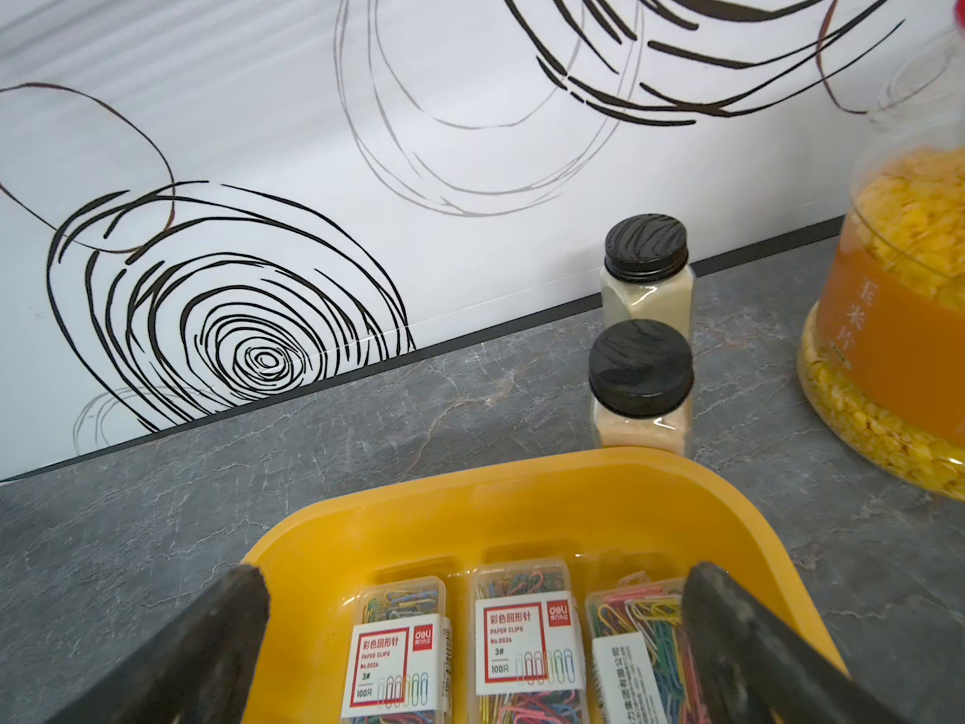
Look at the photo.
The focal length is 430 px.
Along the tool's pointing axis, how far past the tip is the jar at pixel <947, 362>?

0.083 metres

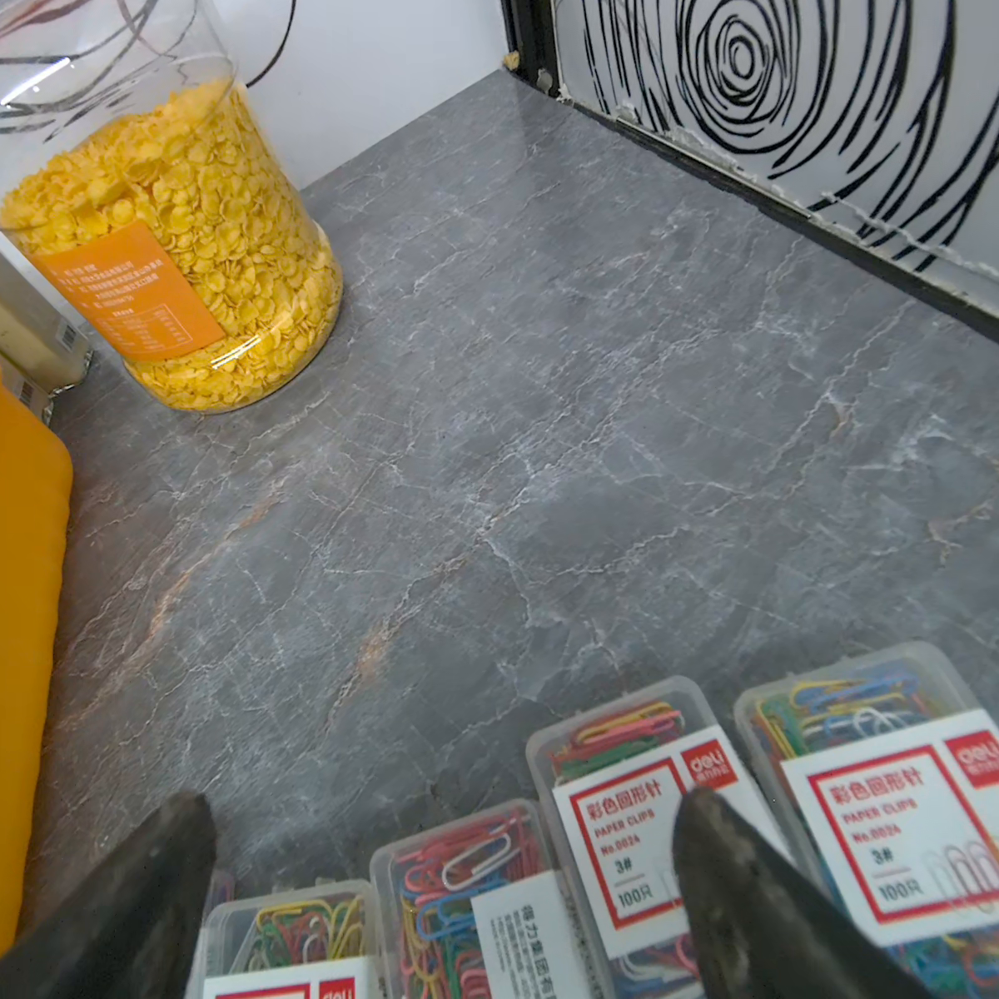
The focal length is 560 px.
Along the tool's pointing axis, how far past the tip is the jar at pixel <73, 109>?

0.192 metres

